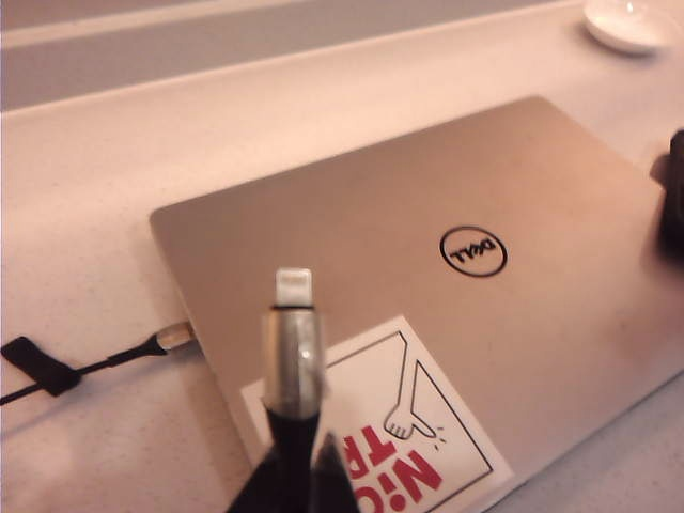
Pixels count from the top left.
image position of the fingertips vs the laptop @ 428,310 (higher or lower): lower
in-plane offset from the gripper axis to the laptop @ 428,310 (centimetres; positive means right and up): [5, -7]
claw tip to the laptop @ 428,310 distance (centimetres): 17
